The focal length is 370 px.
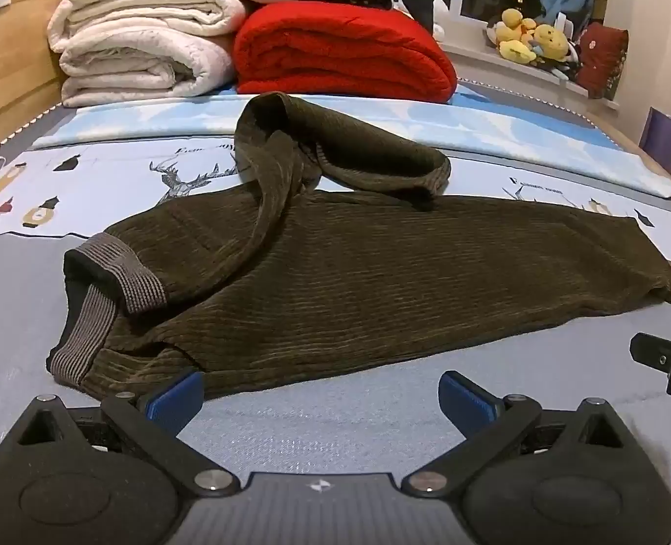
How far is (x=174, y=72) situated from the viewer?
2.546 ft

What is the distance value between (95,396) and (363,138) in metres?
0.474

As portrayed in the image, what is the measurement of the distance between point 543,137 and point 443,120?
0.994 feet

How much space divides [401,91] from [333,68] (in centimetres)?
18.2

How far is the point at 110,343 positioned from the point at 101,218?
0.250 metres

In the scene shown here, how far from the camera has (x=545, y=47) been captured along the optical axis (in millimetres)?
1110

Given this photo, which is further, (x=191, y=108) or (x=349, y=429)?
(x=191, y=108)

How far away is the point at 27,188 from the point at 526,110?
1384mm

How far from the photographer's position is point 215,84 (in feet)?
2.693

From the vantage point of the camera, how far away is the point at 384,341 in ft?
1.010

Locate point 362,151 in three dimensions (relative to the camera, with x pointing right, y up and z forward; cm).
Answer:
(4.1, 18.0, 52.3)

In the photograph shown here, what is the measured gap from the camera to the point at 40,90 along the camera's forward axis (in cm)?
72.3

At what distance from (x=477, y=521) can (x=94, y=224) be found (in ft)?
1.712

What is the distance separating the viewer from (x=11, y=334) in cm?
27.1

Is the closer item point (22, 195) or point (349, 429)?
point (349, 429)

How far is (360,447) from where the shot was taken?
24.4cm

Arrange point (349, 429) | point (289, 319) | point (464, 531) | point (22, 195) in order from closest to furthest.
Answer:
point (464, 531) < point (349, 429) < point (289, 319) < point (22, 195)

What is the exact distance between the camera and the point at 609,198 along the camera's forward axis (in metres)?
0.631

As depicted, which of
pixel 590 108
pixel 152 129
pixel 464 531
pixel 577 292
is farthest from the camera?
pixel 590 108

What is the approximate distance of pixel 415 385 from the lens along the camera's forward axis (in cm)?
28.9

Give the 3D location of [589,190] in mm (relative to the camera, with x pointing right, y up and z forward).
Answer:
(558, 186, 643)

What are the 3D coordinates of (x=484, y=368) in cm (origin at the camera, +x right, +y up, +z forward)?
(13.6, -8.6, 30.5)

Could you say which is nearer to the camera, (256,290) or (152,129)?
(256,290)
